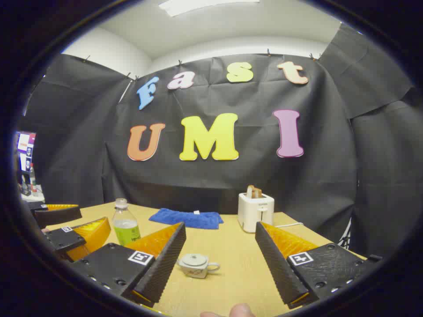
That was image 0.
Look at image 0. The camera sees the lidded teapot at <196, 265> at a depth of two hundred eight millimetres.
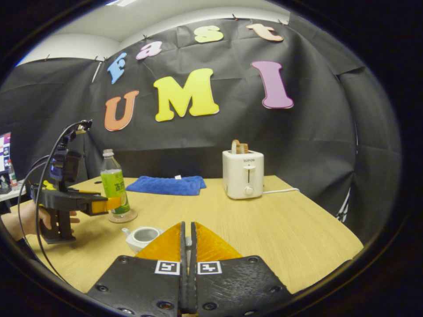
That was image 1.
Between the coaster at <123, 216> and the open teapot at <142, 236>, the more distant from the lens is the coaster.
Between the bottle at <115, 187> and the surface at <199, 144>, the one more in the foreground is the bottle at <115, 187>.
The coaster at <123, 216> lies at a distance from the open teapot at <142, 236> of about one hundred ninety-five millimetres.
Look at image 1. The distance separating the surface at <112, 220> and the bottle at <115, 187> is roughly one hundred seventeen millimetres.
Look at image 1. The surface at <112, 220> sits two hundred ninety-two millimetres from the camera.
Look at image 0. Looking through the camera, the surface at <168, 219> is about six hundred twenty-seven millimetres away.
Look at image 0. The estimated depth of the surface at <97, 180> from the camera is one thousand thirty-two millimetres.
